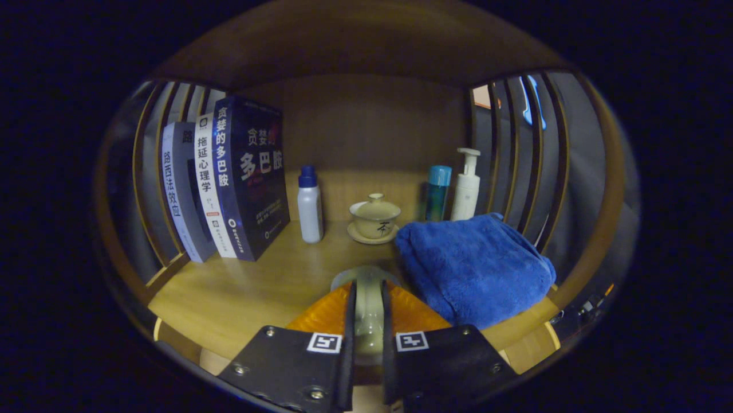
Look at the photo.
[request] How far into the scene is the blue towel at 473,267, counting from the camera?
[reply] Somewhere near 15.6 cm.
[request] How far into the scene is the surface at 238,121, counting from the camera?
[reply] Somewhere near 16.5 cm.
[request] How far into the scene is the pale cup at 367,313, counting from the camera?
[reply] Somewhere near 10.5 cm.
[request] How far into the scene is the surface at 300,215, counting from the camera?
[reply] Somewhere near 27.7 cm.
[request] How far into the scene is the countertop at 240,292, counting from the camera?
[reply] Somewhere near 16.7 cm.
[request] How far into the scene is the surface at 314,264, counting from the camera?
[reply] Somewhere near 24.3 cm.
